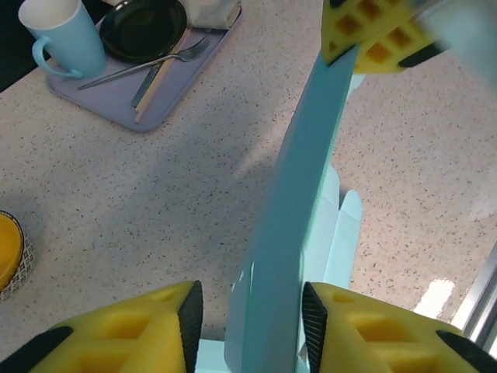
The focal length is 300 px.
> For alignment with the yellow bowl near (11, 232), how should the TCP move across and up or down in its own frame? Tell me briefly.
It's 27 centimeters to the left and 12 centimeters down.
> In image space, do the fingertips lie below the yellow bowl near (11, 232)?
Yes.
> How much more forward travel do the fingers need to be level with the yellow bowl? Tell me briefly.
Roughly 20 centimeters ahead of the tips.
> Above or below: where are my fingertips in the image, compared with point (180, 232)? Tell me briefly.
In the image, the fingertips are below point (180, 232).
